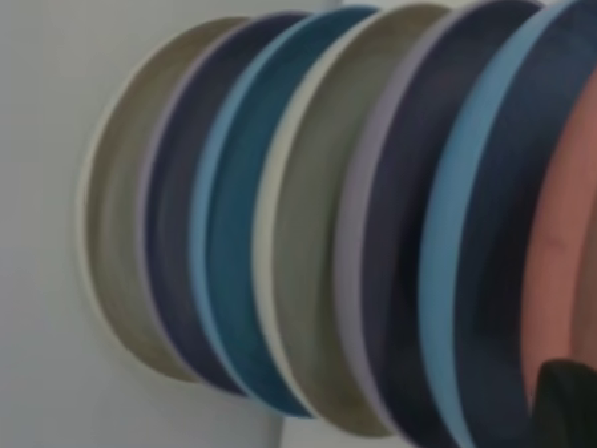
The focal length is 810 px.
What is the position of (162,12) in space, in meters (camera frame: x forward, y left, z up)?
(0.405, 0.067, 0.104)

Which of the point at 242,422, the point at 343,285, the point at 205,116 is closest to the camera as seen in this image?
the point at 343,285

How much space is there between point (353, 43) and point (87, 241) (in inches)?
5.87

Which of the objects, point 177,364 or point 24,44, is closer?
point 24,44

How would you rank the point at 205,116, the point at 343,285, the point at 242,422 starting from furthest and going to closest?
the point at 242,422, the point at 205,116, the point at 343,285

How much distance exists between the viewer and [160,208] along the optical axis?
33.8 cm

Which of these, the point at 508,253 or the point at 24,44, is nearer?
the point at 508,253

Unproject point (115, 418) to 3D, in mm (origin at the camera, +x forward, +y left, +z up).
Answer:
(411, 92, -98)

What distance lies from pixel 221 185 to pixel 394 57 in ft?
0.30

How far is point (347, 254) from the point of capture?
281mm

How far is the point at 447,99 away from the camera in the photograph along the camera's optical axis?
30.3cm

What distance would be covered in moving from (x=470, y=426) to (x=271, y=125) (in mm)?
136

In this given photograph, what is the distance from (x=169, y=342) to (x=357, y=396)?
8.4 cm

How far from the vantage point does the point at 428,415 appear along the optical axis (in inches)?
12.42

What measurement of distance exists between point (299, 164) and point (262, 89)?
0.04 m

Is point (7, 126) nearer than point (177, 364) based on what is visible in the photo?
Yes

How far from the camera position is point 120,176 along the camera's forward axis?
37.0 cm

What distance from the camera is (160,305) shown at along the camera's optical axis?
347 millimetres

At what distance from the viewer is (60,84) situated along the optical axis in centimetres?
36.4

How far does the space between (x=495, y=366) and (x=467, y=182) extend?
77mm

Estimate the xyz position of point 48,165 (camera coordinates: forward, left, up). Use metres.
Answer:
(0.364, 0.111, 0.026)

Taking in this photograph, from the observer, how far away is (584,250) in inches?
8.91

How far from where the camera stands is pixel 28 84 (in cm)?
35.2
